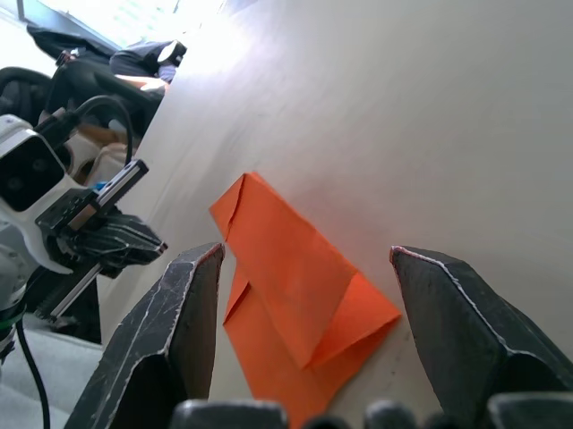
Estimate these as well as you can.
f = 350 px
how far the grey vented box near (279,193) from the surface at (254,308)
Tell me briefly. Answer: This photo doesn't show any grey vented box.
